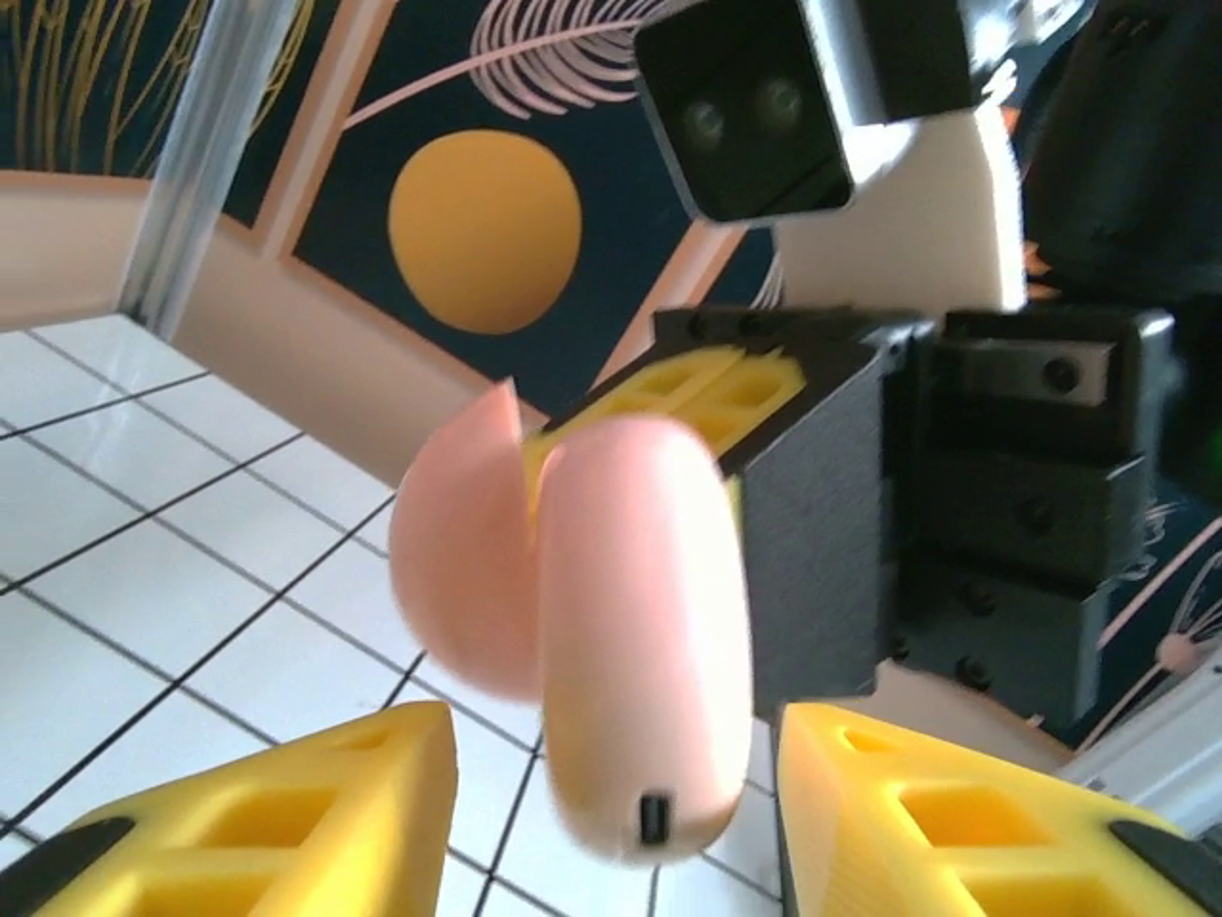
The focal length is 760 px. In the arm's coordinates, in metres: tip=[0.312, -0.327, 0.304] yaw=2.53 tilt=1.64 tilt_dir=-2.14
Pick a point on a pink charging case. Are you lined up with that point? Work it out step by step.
Pink charging case: pixel (631, 612)
Spot straight below the gripper: below the image
Gap right in the image ~ -0.014 m
Gap up in the image ~ -0.018 m, after correcting for the viewing angle (in raw pixels, the point is above the landing spot)
Image right, in the arm's axes = (cos(yaw), sin(yaw)) = (cos(2.53), sin(2.53)) = (-0.819, 0.574)
Image up, in the arm's axes = (-sin(yaw), cos(yaw)) = (-0.574, -0.819)
Move = gap right * image right + gap up * image up = -0.014 * (-0.819, 0.574) + (-0.018) * (-0.574, -0.819) = (0.022, 0.007) m
Goal = tip + move = (0.312, -0.327) + (0.022, 0.007) = (0.334, -0.320) m
Length of the move = sqrt(0.022**2 + 0.007**2) = 0.023 m
Lined up (within 0.02 m)? 0.023 >= 0.02, so no
